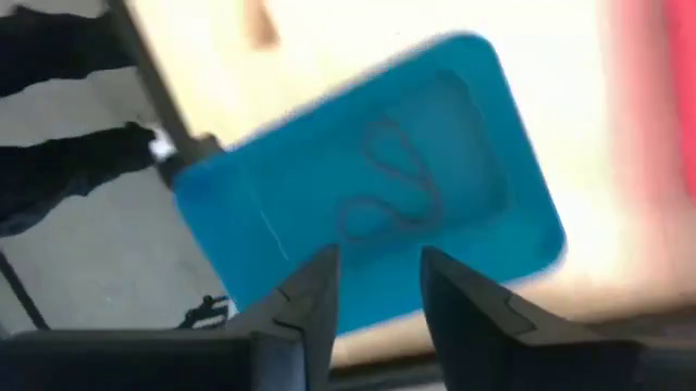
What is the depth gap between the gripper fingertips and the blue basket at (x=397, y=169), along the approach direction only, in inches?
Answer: 5.2
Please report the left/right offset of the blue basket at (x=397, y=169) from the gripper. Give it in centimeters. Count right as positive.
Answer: 2.2
